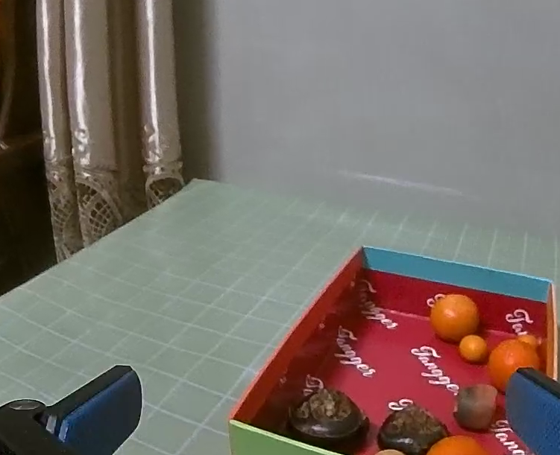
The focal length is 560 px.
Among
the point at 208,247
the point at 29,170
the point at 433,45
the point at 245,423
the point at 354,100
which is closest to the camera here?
the point at 245,423

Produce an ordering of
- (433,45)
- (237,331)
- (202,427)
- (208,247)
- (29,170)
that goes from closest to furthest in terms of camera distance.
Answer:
(202,427)
(237,331)
(208,247)
(433,45)
(29,170)

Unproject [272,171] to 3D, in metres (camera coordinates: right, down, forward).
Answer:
(-0.011, -0.082, 0.821)

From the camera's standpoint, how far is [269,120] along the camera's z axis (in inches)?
31.34

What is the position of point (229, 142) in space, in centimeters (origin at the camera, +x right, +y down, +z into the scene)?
(-7.8, -12.9, 84.0)

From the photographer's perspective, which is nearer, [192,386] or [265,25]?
[192,386]

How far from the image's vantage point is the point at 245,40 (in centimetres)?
77.1

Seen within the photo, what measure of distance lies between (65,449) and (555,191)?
2.232ft

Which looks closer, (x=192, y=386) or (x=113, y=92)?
(x=192, y=386)

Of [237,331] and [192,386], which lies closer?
[192,386]

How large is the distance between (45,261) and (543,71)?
806 millimetres

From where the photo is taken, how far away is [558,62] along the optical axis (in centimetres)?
58.8

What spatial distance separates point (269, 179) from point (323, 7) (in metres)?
0.265

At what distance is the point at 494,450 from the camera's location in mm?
312

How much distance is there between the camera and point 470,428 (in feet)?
1.082

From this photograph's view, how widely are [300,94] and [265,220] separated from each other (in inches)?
7.87

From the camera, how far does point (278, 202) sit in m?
0.730

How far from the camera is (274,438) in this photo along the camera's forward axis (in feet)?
0.858

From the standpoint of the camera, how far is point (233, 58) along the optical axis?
2.593ft

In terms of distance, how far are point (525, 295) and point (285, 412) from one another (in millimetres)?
217

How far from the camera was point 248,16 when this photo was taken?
0.758 m

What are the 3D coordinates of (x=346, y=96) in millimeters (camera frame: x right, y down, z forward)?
(87, -176, 731)

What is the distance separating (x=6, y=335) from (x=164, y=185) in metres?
0.425
